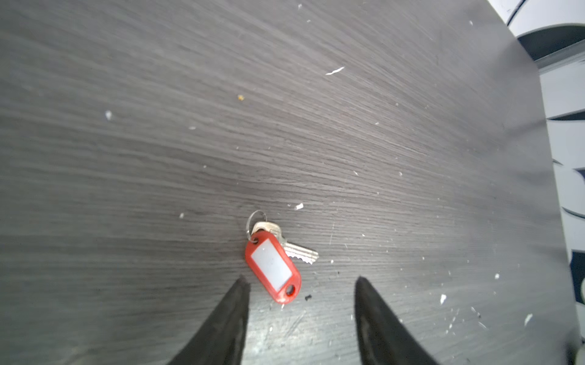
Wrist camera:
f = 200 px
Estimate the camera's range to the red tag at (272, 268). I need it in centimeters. 12.4 cm
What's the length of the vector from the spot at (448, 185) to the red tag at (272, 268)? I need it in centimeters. 23.8 cm
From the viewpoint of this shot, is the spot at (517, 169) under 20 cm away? no
